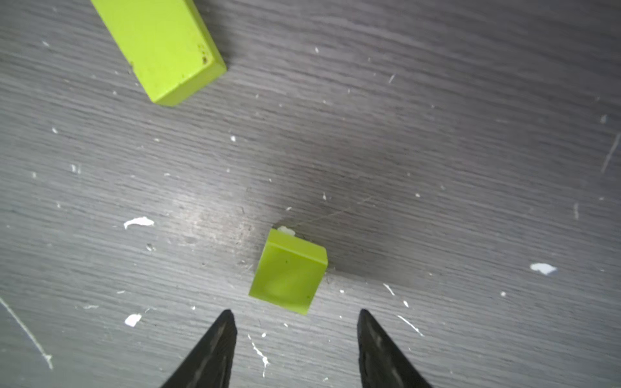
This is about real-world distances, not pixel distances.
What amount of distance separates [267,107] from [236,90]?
0.047ft

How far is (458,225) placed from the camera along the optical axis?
0.10 meters

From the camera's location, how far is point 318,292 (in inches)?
4.65

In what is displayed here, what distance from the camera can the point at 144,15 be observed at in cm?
7.6

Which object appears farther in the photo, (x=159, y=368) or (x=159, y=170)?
(x=159, y=368)

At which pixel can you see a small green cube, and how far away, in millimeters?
[289,271], 91 millimeters

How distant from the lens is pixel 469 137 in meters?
0.10

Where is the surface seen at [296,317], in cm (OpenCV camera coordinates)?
(-0.2, 6.5, 12.3)

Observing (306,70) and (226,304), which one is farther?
(226,304)

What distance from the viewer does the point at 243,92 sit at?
94 millimetres

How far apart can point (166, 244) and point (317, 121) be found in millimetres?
97

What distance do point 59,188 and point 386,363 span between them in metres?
0.16

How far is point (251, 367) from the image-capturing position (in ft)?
0.44

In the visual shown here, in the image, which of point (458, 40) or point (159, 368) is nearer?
point (458, 40)

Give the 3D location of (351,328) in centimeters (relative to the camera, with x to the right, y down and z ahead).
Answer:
(2.8, 7.0, 12.3)

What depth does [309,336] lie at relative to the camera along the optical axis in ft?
0.41

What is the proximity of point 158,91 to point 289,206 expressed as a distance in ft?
0.22

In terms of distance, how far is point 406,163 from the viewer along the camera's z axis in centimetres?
9.9
